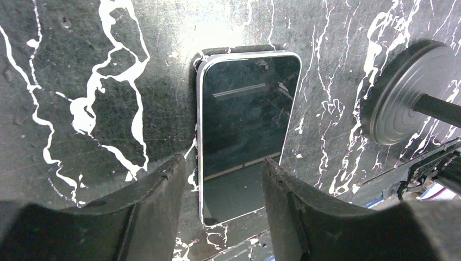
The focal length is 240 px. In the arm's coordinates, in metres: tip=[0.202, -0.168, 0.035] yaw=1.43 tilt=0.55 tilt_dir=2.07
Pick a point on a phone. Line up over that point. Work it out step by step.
Phone: pixel (247, 81)
Going straight down, the gripper lands at: (212, 147)
Offset right in the picture ≈ 0.024 m
Offset up in the picture ≈ 0.044 m
Picture right, in the arm's axes = (cos(yaw), sin(yaw)) = (cos(1.43), sin(1.43)) = (0.140, 0.990)
Picture up, in the arm's axes = (-sin(yaw), cos(yaw)) = (-0.990, 0.140)
Move = offset right × picture right + offset up × picture up = 0.024 × (0.140, 0.990) + 0.044 × (-0.990, 0.140) = (-0.040, 0.030) m
New position = tip + move = (0.202, -0.168) + (-0.040, 0.030) = (0.162, -0.138) m
Distance to move = √((-0.040)² + 0.030²) = 0.050 m
Lined up already (within 0.02 m)? 0.050 ≥ 0.02, so no
